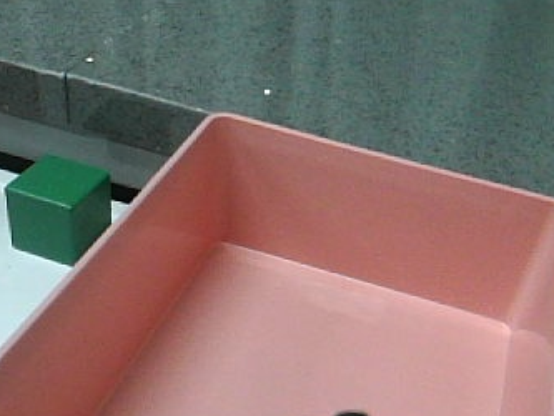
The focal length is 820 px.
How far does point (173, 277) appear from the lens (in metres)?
0.518

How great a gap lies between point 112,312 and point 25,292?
0.118 m

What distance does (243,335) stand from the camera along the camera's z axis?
0.511 m

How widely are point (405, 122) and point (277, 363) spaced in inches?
7.82

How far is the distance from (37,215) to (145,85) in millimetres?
114

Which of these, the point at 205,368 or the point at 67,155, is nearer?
the point at 205,368

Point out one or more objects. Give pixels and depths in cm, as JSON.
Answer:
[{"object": "pink bin", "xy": [370, 210], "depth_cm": 53.6}]

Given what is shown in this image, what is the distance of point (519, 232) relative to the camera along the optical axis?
510 millimetres

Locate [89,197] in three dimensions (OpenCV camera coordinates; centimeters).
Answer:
(-12.3, -0.7, 55.0)

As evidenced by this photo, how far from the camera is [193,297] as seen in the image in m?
0.535

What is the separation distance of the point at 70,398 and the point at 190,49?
0.308m

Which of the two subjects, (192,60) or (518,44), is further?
(518,44)

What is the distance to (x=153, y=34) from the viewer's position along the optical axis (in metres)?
0.645

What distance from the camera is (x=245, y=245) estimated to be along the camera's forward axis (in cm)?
58.4

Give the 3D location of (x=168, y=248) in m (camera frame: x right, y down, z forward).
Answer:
(-0.066, 0.025, 0.502)

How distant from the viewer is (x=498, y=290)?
0.537 meters

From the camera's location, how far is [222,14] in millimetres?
697

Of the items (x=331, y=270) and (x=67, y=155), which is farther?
(x=67, y=155)
